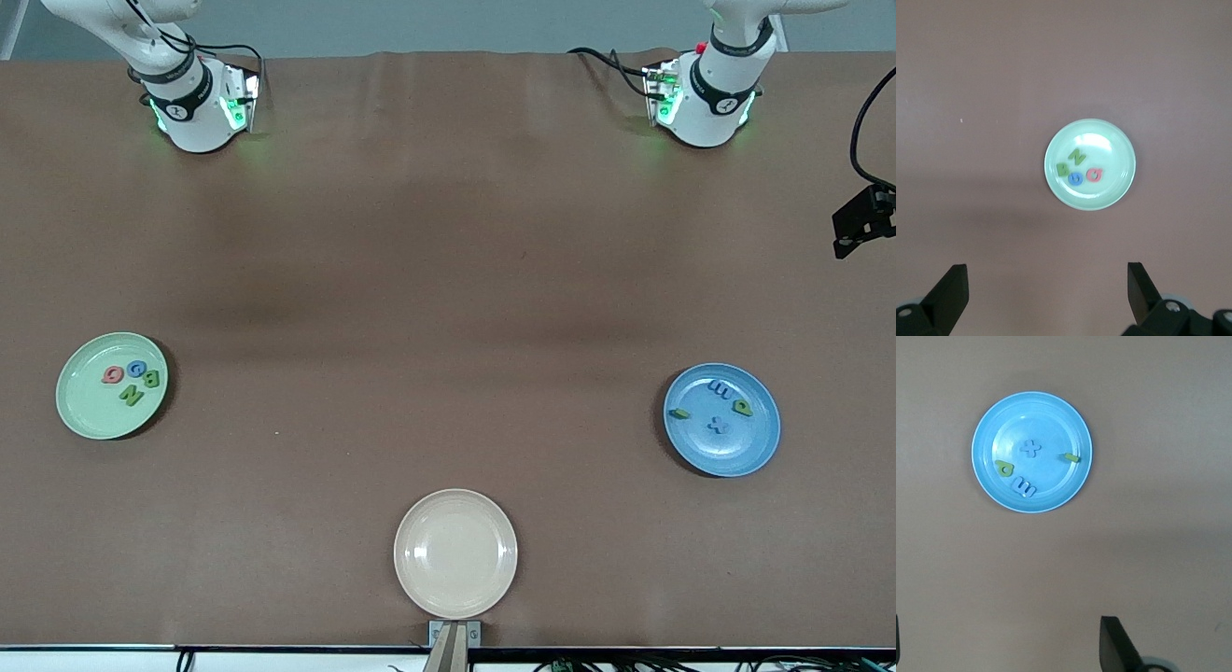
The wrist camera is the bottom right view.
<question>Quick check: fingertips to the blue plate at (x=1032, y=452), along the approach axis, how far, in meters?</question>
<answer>roughly 0.432 m</answer>
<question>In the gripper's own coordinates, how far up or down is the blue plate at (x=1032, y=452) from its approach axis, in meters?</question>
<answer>up 0.118 m</answer>
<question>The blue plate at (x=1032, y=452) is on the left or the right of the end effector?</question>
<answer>right</answer>
